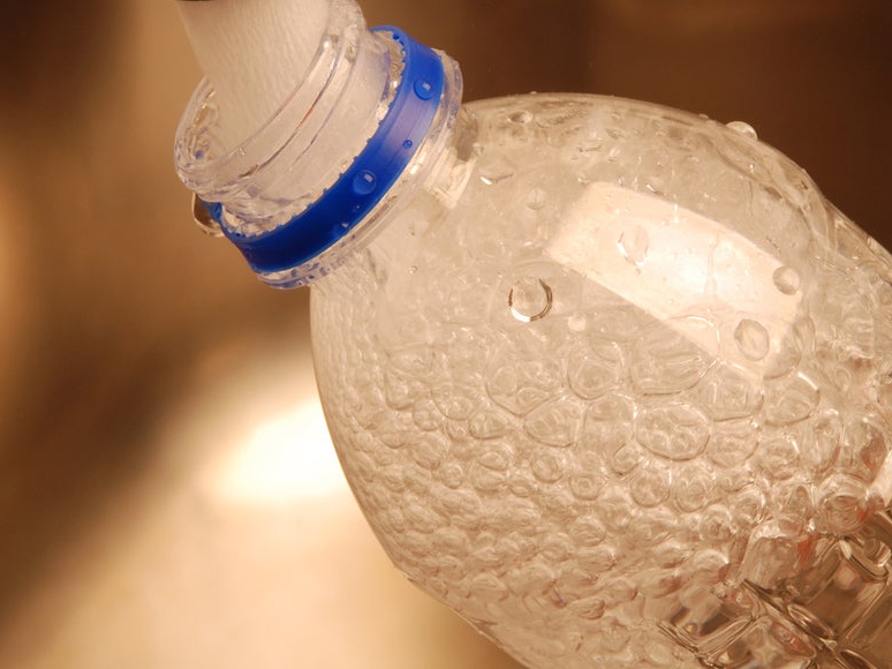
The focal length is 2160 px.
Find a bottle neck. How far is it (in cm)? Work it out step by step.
Pixel: (325, 149)
Opposite edges: (225, 233), (441, 53)
Size in pixels = √((441 - 225)² + (233 - 53)²) = 281 px
Physical size ≈ 2.8 cm
Depth = focal length · physical size / size in pixels = 2160 · 2.8 / 281 = 21.5 cm
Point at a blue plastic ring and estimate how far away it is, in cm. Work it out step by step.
Pixel: (357, 174)
Opposite edges: (265, 272), (441, 60)
Size in pixels = √((441 - 265)² + (272 - 60)²) = 276 px
Physical size ≈ 2.8 cm
Depth = focal length · physical size / size in pixels = 2160 · 2.8 / 276 = 21.9 cm
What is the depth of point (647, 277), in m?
0.235
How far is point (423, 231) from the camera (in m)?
0.238
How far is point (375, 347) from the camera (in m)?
0.239
